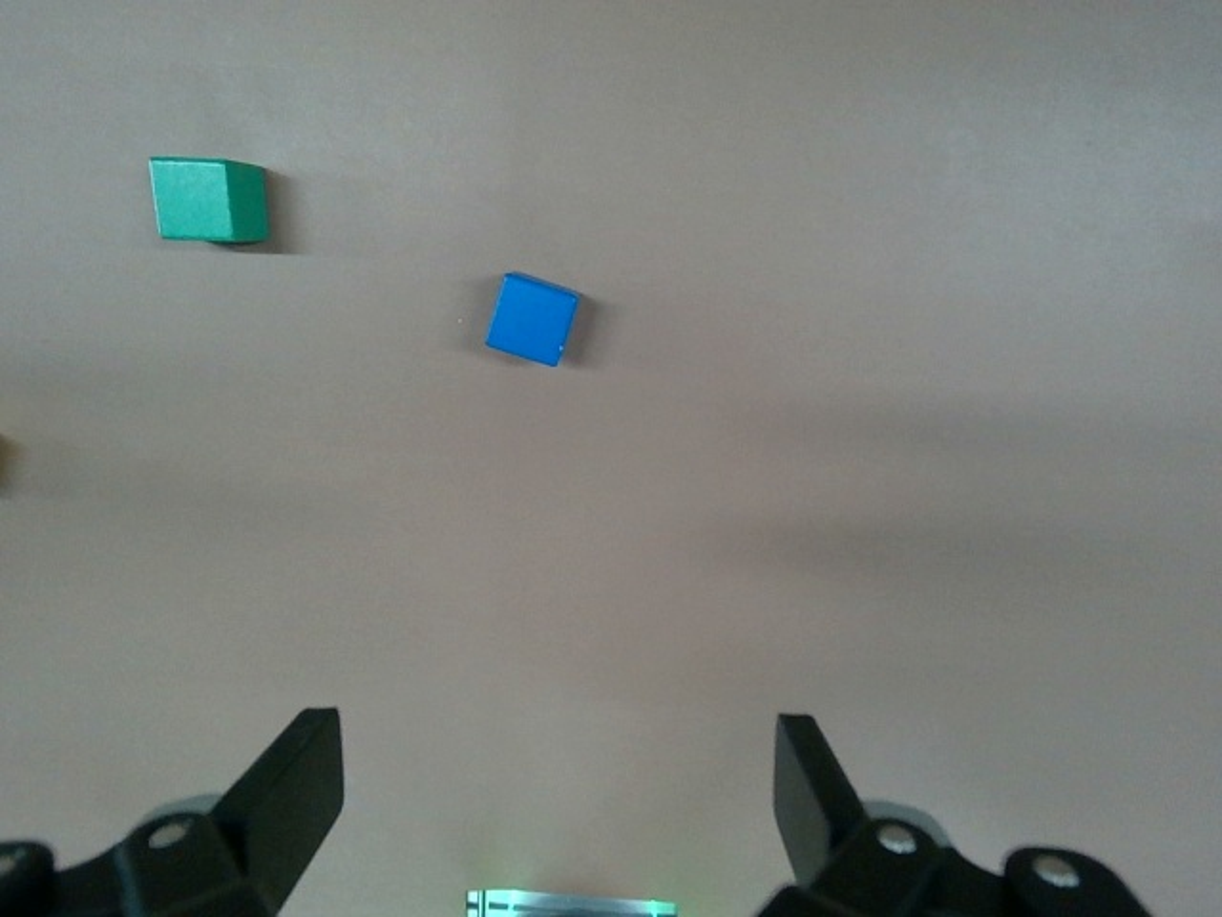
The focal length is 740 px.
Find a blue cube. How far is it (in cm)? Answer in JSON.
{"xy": [531, 316], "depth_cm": 48.6}
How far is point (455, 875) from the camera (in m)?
0.672
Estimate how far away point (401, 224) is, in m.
0.512
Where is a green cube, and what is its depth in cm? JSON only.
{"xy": [205, 199], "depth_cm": 46.1}
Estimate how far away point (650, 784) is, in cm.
64.0
